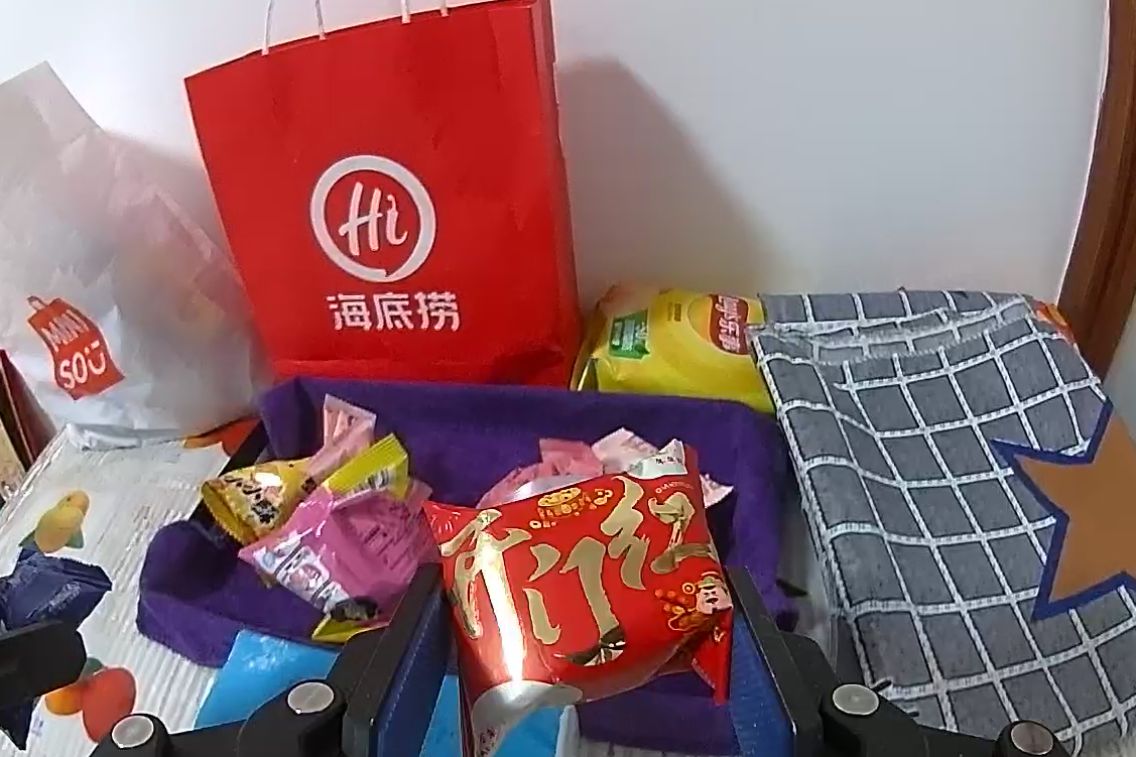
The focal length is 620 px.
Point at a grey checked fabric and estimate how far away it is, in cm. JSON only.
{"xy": [898, 387], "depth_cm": 38.0}
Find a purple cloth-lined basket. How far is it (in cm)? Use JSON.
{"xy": [461, 437], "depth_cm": 41.0}
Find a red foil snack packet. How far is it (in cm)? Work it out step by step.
Location: (590, 588)
Edges: (455, 635), (722, 569)
Apparent size = √((722 − 455)² + (635 − 569)²) = 275 px
Physical size ≈ 4.8 cm
Depth = focal length × physical size / apparent size = 620 × 4.8 / 275 = 10.8 cm
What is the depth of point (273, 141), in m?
0.312
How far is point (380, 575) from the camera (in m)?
0.279
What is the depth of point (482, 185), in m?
0.325
